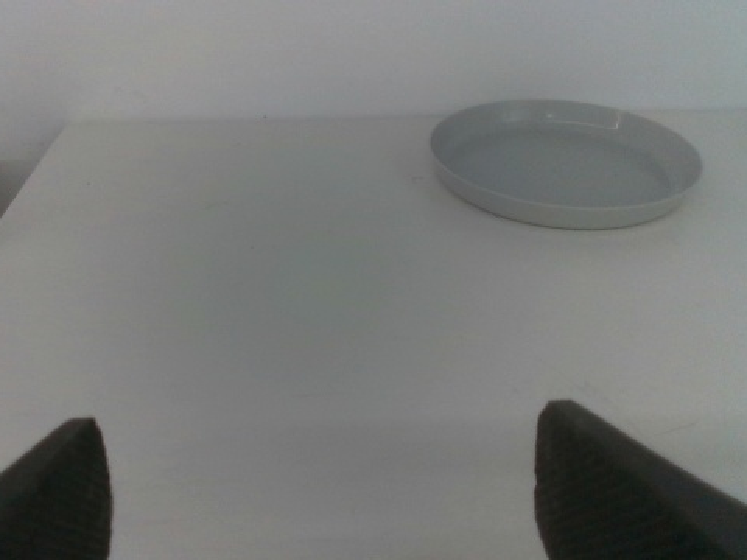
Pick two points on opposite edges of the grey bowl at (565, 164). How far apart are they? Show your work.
Real size: about 18.2 cm
Edges: (435, 154), (698, 175)
Size in the image = sqrt((698 - 435)^2 + (175 - 154)^2) = 264 px
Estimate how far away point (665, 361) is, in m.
0.347
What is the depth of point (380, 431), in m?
0.313
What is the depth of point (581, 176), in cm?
51.9
